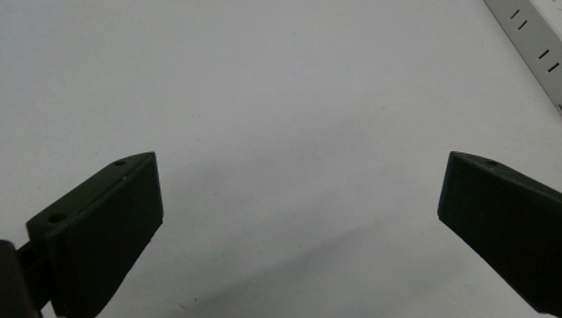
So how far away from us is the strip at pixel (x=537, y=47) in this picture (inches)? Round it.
Approximately 8 in.
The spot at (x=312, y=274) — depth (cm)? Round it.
Approximately 12 cm.
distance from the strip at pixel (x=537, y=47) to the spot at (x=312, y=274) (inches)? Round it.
Approximately 9 in.
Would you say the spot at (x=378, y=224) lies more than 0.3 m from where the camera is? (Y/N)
N.
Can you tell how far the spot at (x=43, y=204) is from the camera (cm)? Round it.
Approximately 12 cm.
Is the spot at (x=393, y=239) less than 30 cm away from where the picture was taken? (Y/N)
Y.
